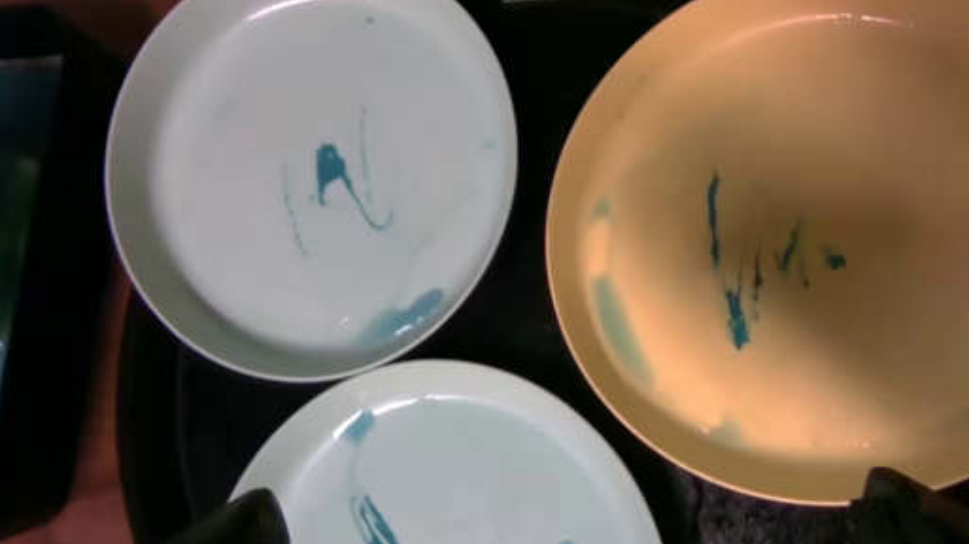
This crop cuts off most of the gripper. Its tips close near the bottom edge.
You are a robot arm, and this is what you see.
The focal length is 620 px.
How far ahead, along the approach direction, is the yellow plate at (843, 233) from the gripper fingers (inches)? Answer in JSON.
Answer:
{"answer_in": 5.4}
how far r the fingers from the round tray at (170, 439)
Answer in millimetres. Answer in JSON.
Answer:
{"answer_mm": 261}
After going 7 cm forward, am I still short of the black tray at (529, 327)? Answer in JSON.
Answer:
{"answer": true}
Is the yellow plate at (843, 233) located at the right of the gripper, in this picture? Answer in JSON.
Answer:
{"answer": true}
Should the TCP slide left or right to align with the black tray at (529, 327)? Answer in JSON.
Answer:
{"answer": "left"}
